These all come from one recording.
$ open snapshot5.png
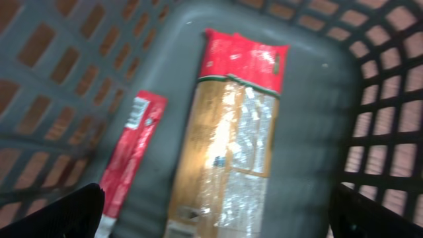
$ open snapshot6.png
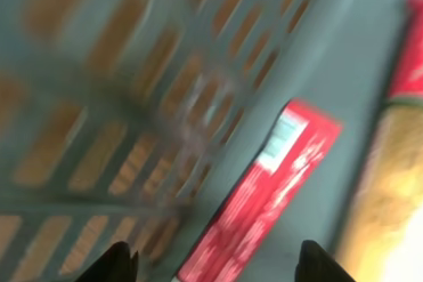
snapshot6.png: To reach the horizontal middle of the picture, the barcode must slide left.
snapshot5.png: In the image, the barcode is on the left.
